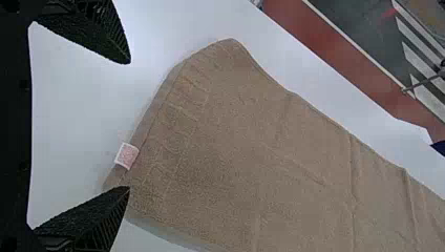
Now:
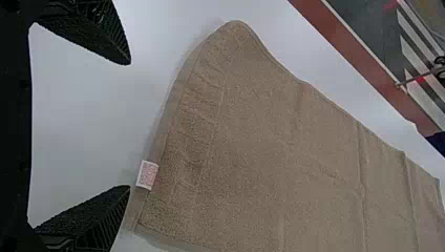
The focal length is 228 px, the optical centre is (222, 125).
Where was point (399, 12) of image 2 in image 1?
[398, 19]
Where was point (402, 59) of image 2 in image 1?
[406, 64]
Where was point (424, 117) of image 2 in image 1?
[435, 120]
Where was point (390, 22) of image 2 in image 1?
[391, 30]
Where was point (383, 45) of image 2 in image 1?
[385, 52]
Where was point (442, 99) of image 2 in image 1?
out of view
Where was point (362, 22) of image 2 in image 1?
[362, 32]
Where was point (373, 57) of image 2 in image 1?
[375, 65]
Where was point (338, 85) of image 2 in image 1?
[332, 99]
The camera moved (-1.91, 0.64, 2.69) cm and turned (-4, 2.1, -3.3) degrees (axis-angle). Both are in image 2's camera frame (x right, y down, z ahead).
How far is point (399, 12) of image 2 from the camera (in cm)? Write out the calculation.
In image 1: (398, 19)
Lens distortion: small
Without the rotation = (398, 19) rotated by (4, -2.1, 3.3) degrees = (397, 13)
Shift in x = 397 - 399 = -2 px, too small to triangulate
Depth ≈ 455.1 cm
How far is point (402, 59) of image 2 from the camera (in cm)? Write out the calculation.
In image 1: (406, 64)
Lens distortion: small
Without the rotation = (406, 64) rotated by (4, -2.1, 3.3) degrees = (400, 59)
Shift in x = 400 - 402 = -2 px, too small to triangulate
Depth ≈ 367.5 cm
